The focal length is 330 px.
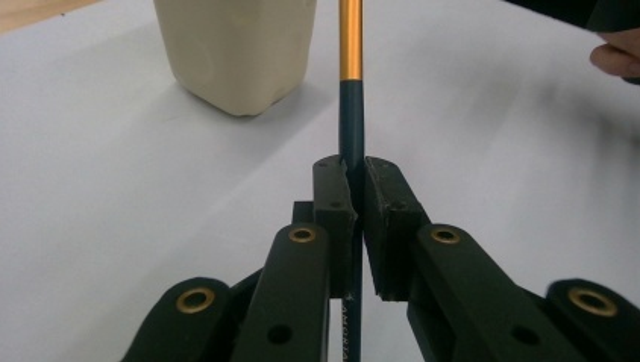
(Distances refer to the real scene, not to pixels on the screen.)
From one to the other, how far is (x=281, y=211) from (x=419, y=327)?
5.16 inches

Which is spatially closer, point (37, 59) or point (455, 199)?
point (455, 199)

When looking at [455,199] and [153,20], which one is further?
[153,20]

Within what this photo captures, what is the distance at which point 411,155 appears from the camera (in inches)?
9.49

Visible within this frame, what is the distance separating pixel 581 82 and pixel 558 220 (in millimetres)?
206

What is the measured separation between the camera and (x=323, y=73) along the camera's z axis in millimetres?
288

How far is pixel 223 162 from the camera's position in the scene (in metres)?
0.211

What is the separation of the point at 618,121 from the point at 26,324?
0.453 meters

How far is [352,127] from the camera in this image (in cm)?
9.0

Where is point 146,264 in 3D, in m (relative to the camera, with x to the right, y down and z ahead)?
(-0.088, 0.042, 0.165)

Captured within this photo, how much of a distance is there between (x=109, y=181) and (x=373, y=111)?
19.0cm

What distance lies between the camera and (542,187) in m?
0.240

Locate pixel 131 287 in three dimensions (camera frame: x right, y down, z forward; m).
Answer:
(-0.091, 0.051, 0.157)

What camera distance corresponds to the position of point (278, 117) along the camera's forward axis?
9.64 inches

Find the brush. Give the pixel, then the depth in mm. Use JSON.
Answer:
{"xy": [349, 114], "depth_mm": 90}

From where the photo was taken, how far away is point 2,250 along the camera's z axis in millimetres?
159

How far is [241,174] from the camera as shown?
0.208 m

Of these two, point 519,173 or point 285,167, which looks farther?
point 519,173
